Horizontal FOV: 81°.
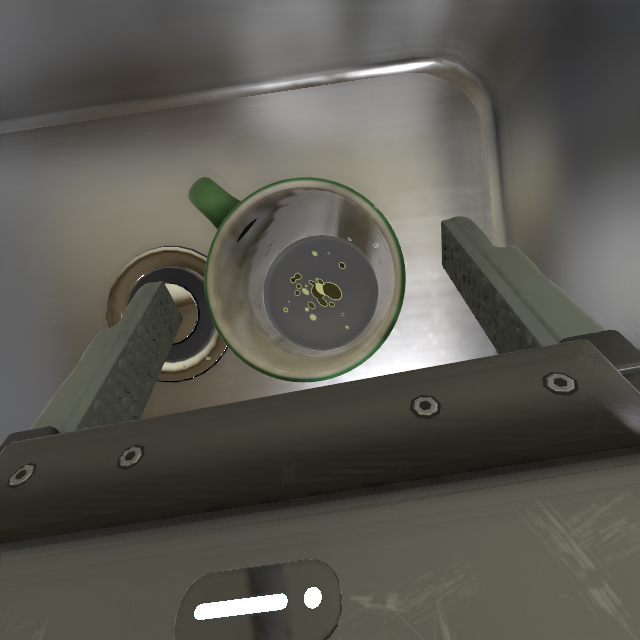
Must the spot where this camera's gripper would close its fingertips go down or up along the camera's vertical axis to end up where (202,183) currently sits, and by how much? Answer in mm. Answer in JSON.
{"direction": "up", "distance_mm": 40}

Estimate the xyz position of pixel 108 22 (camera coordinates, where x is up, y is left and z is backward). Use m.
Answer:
(0.152, 0.108, -0.190)

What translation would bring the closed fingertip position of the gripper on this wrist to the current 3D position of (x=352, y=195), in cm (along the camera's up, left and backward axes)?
(2.8, -1.9, 0.9)

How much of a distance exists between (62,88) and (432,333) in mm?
277

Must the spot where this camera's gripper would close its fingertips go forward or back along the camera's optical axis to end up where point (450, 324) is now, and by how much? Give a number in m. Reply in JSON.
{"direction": "forward", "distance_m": 0.081}

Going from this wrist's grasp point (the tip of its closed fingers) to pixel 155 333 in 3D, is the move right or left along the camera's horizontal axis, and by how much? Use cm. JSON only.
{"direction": "left", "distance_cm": 5.4}

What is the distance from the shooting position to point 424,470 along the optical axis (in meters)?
0.051

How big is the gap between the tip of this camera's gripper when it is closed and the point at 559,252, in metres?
0.124

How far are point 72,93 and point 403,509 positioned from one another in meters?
0.304

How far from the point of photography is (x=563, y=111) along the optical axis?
0.166 metres

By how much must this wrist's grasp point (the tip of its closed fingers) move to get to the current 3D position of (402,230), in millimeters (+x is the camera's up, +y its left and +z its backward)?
(37, -59, -83)

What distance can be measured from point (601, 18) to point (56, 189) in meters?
0.311

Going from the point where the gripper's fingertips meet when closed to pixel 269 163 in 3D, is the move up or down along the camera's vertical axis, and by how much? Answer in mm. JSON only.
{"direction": "up", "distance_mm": 83}

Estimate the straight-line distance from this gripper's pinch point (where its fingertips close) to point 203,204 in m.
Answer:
0.053

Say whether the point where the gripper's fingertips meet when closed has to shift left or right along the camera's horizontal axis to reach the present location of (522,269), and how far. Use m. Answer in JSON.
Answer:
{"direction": "right", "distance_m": 0.063}

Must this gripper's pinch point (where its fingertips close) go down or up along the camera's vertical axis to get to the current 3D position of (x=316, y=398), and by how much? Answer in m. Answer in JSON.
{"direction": "down", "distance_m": 0.033}

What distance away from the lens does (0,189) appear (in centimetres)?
26.1

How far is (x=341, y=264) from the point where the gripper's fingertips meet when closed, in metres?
0.069

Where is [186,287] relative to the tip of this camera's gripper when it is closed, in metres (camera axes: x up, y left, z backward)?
(0.002, 0.082, -0.097)

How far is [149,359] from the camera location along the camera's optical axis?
130 millimetres
